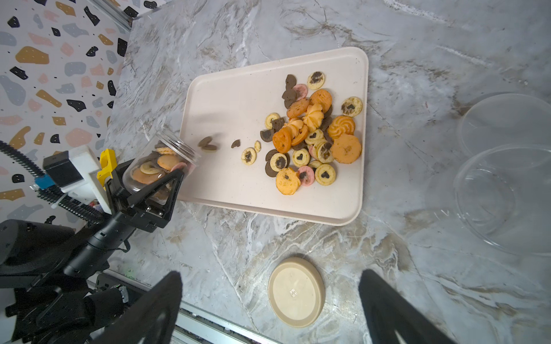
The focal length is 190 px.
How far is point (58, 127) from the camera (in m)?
0.56
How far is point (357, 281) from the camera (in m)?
0.26
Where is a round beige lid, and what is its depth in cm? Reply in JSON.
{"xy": [295, 284], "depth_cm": 27.5}
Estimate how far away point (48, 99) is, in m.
0.53
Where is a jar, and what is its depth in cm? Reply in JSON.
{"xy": [167, 154], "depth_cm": 30.6}
